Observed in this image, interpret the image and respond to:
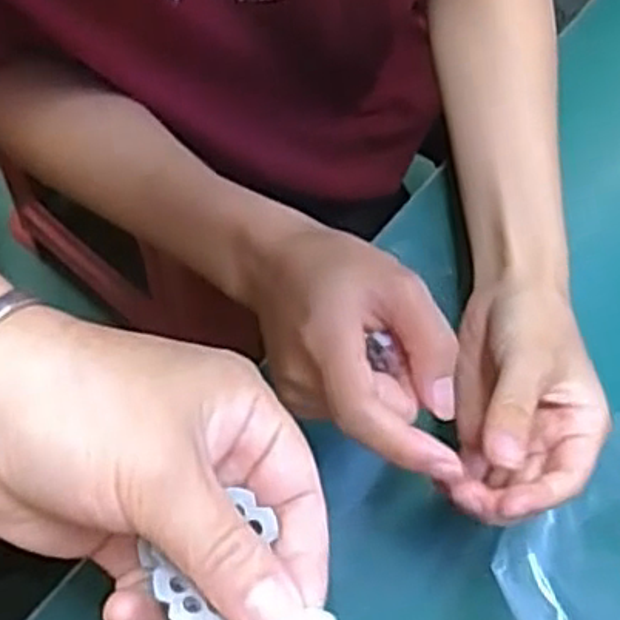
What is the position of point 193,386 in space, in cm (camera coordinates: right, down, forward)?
(-3.1, 2.0, 24.8)

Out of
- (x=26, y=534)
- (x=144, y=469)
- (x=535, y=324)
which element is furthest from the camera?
(x=535, y=324)

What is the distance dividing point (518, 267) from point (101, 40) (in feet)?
0.727

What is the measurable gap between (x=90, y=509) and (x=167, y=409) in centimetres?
3.1

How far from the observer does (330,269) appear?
37.2 centimetres

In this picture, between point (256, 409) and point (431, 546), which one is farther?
point (431, 546)

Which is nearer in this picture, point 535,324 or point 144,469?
point 144,469

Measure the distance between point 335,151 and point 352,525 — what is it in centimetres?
28.2

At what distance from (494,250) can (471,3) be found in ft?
0.468

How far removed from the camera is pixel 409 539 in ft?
1.582

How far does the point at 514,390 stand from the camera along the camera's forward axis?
0.387m

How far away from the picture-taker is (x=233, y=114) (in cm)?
55.7

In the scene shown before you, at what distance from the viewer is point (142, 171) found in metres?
0.441

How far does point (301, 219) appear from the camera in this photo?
1.340ft

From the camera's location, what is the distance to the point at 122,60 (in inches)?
17.67

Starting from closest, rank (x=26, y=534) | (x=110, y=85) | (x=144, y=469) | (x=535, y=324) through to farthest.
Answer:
(x=144, y=469) → (x=26, y=534) → (x=535, y=324) → (x=110, y=85)

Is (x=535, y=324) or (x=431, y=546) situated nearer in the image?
(x=535, y=324)

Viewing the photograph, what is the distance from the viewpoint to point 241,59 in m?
0.522

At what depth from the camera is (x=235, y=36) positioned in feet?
1.650

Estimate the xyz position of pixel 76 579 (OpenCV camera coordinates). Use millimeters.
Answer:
(-113, 130, 452)

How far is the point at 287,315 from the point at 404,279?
0.162ft

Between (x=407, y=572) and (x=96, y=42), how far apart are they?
0.301m

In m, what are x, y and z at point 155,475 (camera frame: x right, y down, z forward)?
(-0.038, 0.041, 0.230)
